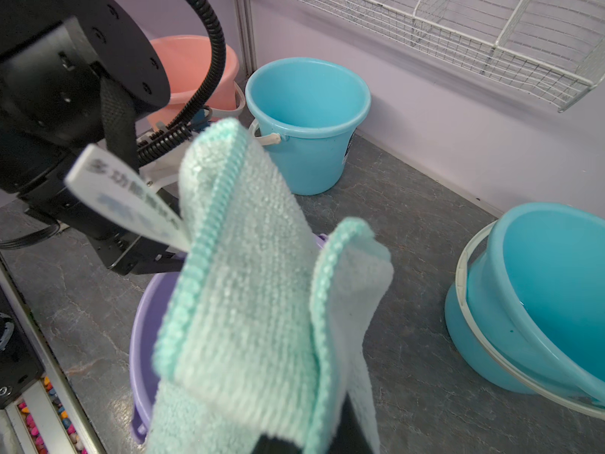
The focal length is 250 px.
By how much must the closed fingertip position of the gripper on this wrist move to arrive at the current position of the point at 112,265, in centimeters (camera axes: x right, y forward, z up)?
(-14.3, 8.9, 2.4)

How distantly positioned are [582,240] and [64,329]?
73.2cm

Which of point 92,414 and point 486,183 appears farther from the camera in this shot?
point 486,183

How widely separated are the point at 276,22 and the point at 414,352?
0.767 meters

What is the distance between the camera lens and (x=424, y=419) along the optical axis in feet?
1.175

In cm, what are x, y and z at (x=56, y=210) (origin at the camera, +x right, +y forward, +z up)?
(-15.0, 15.7, 1.0)

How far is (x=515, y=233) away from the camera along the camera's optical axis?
12.52 inches

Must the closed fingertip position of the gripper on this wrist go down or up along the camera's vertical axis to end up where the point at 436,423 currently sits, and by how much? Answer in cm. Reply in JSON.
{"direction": "down", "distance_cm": 20.7}

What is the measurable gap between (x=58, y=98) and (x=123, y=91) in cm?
2.6

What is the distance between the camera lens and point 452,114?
1.661 feet

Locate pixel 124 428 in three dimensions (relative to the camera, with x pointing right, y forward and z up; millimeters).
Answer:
(-234, 343, -246)

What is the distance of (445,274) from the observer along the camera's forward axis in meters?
0.474

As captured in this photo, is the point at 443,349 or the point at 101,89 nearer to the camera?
the point at 101,89

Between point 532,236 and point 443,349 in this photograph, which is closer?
point 532,236

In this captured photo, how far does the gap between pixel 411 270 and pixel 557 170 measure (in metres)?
0.305

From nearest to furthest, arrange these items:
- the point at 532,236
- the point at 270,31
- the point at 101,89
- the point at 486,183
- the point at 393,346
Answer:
the point at 101,89
the point at 532,236
the point at 393,346
the point at 486,183
the point at 270,31

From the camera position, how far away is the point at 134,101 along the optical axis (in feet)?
0.454

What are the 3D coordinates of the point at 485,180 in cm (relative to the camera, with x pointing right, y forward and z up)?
(39.0, 53.4, 9.3)

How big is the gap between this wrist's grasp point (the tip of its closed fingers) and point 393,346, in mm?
364

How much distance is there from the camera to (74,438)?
1.105 feet

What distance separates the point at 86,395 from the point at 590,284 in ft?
2.242

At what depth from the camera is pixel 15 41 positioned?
0.104m

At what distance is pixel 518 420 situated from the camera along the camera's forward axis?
0.362 m

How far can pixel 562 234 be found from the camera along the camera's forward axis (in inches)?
12.33

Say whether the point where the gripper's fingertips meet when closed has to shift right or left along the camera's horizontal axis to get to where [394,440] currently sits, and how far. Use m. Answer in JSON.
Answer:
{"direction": "right", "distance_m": 0.117}

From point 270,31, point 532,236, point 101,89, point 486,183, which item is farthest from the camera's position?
point 270,31

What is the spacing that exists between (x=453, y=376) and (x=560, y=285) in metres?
0.189
